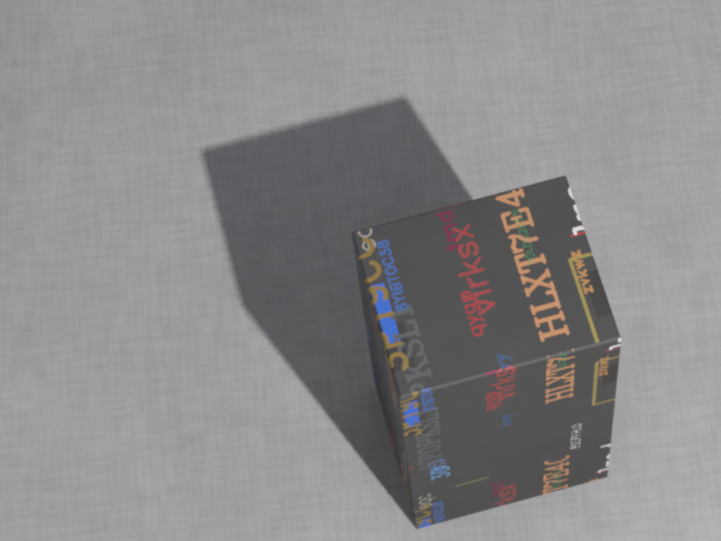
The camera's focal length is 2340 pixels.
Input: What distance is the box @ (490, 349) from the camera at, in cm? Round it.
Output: Approx. 79 cm.
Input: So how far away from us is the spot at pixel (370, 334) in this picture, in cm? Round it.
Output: Approx. 87 cm.
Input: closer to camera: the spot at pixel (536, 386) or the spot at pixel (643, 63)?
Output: The spot at pixel (536, 386).
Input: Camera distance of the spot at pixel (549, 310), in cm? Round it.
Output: Approx. 80 cm.
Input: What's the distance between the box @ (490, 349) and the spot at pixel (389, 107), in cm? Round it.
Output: Approx. 23 cm.
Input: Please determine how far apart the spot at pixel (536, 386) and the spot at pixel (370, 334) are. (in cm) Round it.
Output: Approx. 8 cm.
